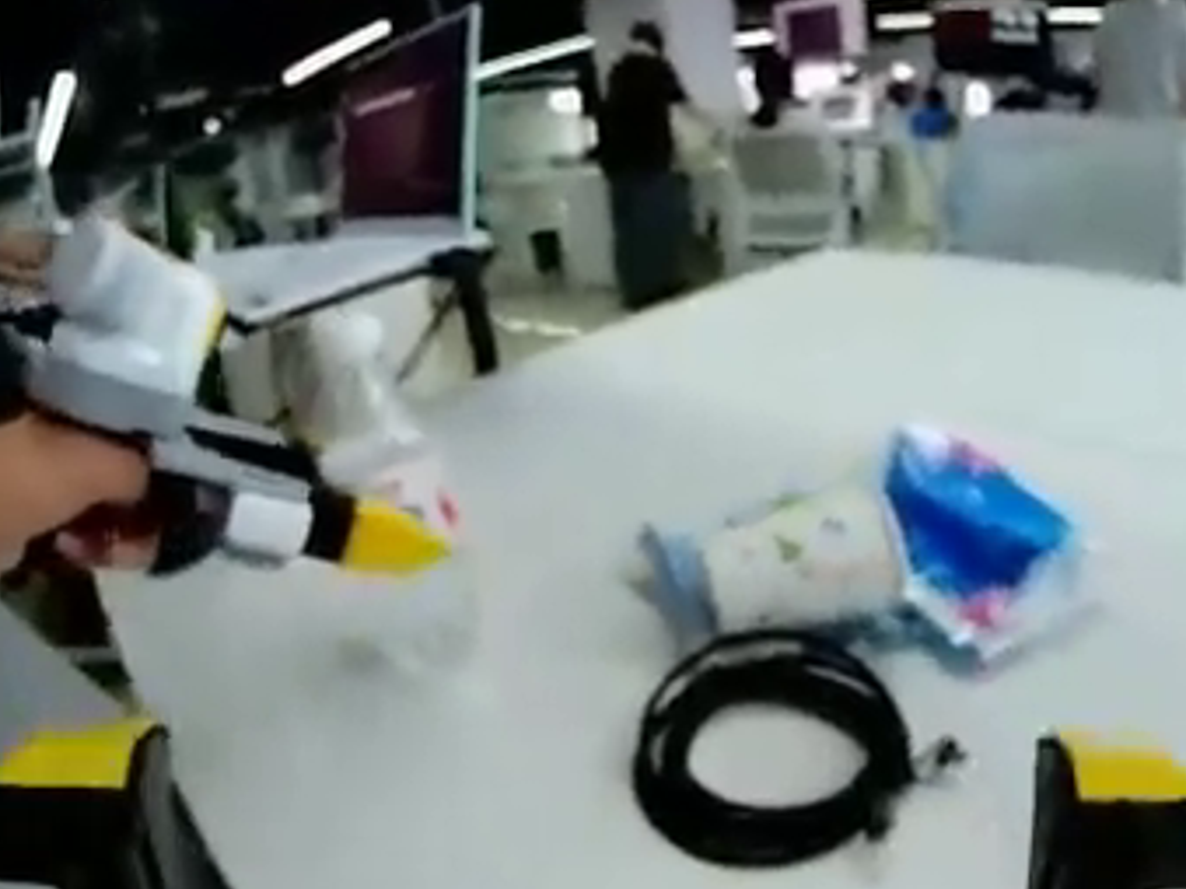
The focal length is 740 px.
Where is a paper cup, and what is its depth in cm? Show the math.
Pixel: (809, 561)
Opposite edges: (791, 501), (815, 625)
Size in pixels = √((815 − 791)² + (625 − 501)²) = 126 px
True size ≈ 5.5 cm
Distance from the camera = focal length × true size ÷ size in pixels = 740 × 5.5 ÷ 126 = 32.3 cm
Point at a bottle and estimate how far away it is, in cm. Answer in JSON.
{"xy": [411, 628], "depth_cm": 38.2}
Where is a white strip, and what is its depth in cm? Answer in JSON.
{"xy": [320, 61], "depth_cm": 499.4}
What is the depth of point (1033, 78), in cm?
259.2
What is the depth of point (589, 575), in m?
0.413
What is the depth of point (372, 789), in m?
0.276
